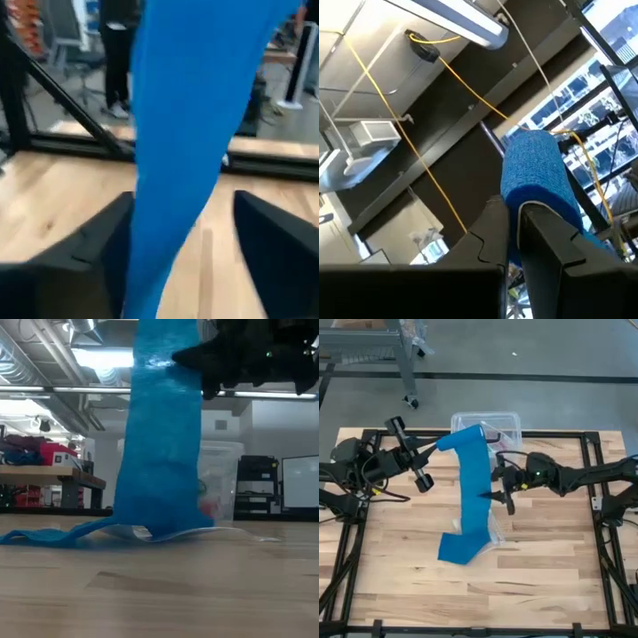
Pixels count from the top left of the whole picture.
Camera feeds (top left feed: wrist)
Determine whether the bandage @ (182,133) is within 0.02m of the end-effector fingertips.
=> no
